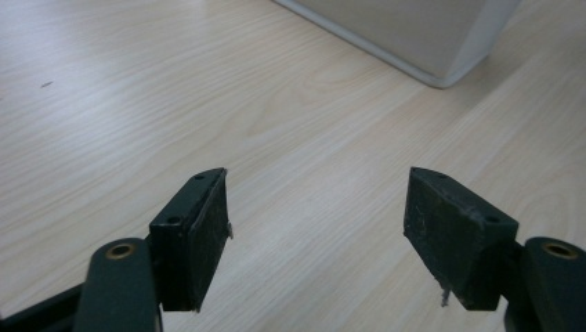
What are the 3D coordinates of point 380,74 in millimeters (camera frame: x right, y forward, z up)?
(83, 282, 87)

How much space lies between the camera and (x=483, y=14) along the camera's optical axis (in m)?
0.221

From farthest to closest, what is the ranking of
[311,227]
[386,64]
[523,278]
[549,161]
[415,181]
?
1. [386,64]
2. [549,161]
3. [311,227]
4. [415,181]
5. [523,278]

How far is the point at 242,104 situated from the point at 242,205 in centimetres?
9.5

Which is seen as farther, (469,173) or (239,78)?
(239,78)

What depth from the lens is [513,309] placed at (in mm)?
64

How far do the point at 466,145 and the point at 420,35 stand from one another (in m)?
0.101

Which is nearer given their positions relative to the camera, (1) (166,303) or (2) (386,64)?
(1) (166,303)

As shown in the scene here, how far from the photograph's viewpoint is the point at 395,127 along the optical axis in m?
0.241

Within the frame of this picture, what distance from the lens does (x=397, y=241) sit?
18.2cm

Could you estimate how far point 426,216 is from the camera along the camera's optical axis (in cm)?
8.8

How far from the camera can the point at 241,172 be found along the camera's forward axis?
20.5cm

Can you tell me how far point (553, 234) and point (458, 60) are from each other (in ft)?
0.487

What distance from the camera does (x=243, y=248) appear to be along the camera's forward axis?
172 millimetres

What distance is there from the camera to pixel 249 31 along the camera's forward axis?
31.4 cm

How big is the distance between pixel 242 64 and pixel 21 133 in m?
0.176

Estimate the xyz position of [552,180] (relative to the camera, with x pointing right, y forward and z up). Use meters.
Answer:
(0.191, 0.219, -0.011)
